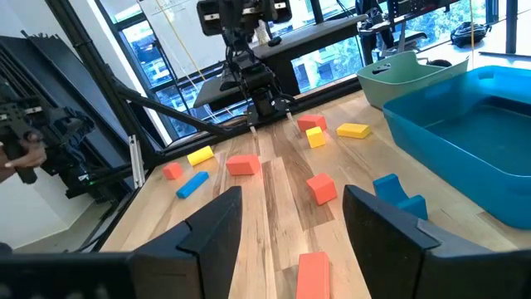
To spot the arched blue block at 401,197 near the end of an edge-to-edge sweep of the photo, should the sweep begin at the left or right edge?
Left
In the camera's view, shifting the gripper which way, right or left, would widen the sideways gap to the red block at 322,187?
Left
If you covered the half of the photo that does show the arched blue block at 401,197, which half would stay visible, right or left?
Left
